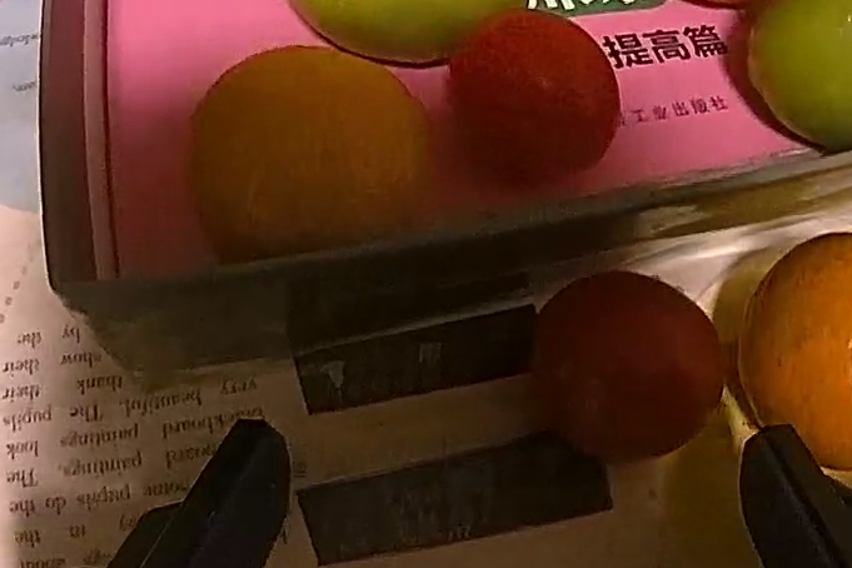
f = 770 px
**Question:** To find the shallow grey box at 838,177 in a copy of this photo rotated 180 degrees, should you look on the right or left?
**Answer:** left

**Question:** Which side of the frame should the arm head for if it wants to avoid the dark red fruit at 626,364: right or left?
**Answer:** left

